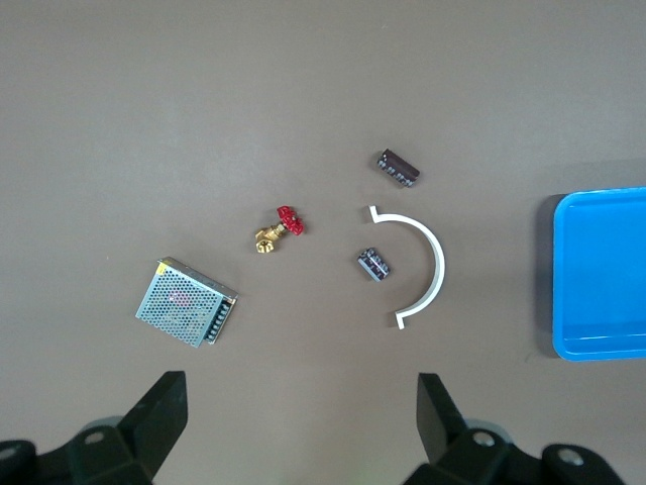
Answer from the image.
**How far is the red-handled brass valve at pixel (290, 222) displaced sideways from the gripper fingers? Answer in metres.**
0.043 m to the left

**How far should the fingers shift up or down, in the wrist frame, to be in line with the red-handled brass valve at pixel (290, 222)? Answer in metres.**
0.061 m up

